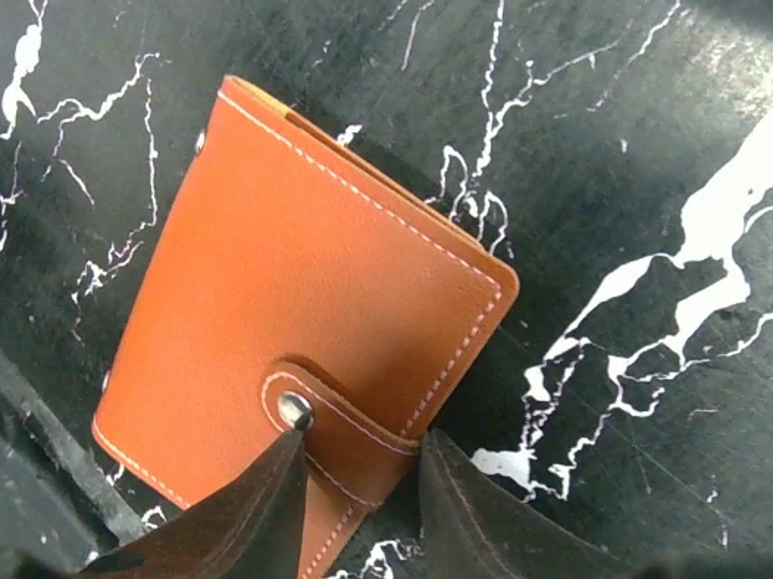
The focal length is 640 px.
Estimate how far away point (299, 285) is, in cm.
14.1
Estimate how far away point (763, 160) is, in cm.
11.1
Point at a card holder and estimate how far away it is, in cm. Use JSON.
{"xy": [324, 300], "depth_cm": 14.0}
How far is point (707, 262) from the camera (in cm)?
11.8
